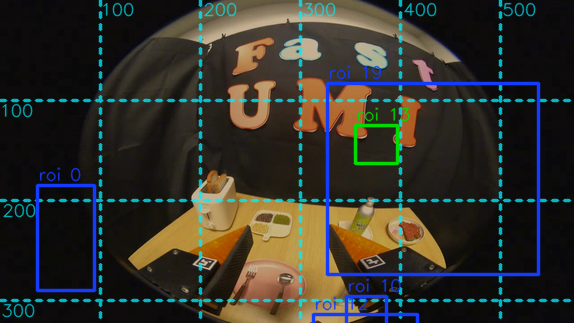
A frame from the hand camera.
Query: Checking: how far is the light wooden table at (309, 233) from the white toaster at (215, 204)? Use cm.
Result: 36.4 cm.
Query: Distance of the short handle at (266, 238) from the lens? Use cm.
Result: 45.3 cm.
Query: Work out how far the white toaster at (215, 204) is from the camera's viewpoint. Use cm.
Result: 41.9 cm.
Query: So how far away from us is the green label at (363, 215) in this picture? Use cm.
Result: 41.8 cm.
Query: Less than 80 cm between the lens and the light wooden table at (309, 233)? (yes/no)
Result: Yes.
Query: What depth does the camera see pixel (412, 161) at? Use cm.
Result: 58.9 cm.
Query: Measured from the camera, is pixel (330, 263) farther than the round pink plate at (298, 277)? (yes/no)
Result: Yes.
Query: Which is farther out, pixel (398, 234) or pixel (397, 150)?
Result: Pixel (397, 150).
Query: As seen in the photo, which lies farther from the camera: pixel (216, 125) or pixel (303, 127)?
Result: Pixel (216, 125).
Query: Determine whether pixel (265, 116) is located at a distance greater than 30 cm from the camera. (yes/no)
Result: Yes.
